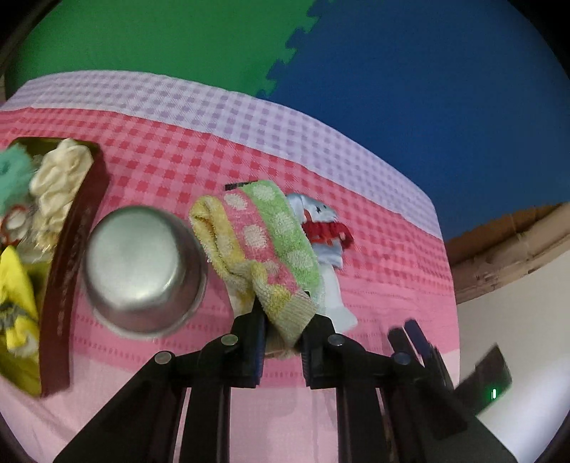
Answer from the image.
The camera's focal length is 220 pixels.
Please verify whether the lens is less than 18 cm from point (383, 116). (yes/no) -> No
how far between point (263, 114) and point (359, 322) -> Roughly 355 mm
